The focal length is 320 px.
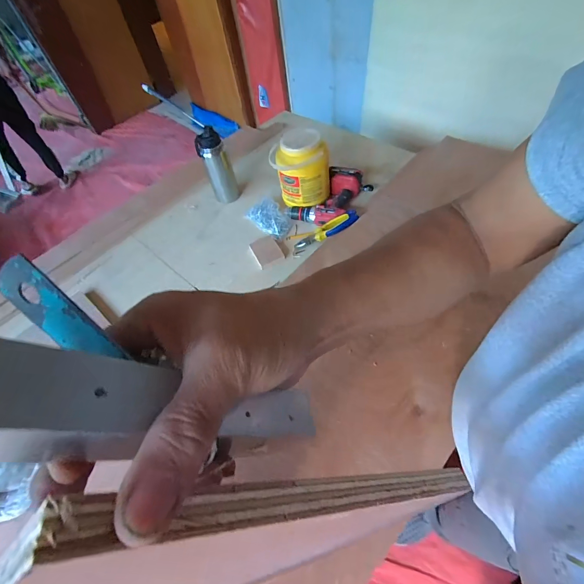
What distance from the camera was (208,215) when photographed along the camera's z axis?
1.11 metres

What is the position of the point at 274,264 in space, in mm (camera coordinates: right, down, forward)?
(-54, -82, 969)

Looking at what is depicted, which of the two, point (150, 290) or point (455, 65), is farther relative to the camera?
point (455, 65)

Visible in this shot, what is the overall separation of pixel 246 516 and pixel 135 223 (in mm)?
1212

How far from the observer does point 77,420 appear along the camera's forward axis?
0.379 feet

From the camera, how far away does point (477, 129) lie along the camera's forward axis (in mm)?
1450

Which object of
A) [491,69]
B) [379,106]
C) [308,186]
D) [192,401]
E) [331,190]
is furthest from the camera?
[379,106]

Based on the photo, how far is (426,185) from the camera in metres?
0.91

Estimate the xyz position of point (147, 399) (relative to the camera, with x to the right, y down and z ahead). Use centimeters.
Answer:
(-6.3, 4.7, 14.1)

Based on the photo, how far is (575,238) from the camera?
22.9 cm

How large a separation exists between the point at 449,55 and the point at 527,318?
1408 millimetres

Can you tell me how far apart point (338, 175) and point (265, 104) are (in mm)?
1903

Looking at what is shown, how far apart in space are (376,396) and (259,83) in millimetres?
2542

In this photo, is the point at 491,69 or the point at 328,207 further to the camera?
the point at 491,69

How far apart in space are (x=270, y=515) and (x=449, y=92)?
1687mm

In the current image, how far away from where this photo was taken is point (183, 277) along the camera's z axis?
98.8 cm

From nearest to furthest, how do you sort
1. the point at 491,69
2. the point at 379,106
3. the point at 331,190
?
1. the point at 331,190
2. the point at 491,69
3. the point at 379,106

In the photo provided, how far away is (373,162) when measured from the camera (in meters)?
1.24

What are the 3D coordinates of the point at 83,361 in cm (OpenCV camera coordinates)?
(-8.3, 2.8, 12.7)

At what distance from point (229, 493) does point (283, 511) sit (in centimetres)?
3.1

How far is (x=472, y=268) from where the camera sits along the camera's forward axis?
0.32 meters

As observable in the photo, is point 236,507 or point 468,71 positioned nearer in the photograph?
point 236,507

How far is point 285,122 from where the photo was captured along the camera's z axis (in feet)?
4.69
